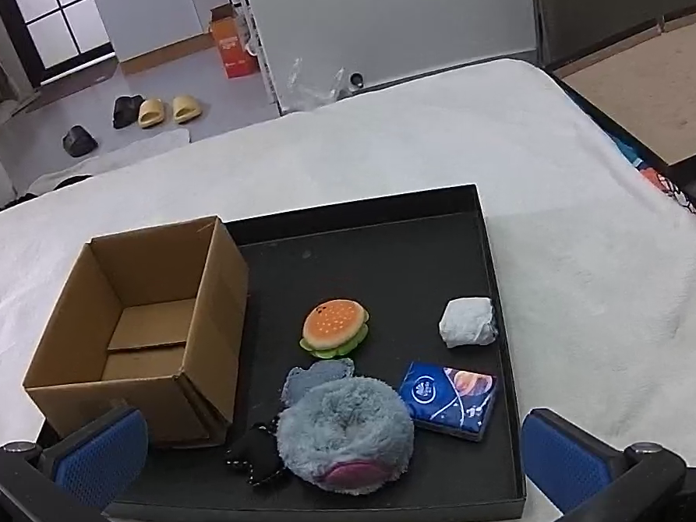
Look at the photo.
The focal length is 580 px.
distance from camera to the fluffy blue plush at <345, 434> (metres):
0.399
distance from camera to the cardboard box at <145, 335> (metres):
0.570
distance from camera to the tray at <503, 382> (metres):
0.446
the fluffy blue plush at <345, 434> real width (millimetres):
97
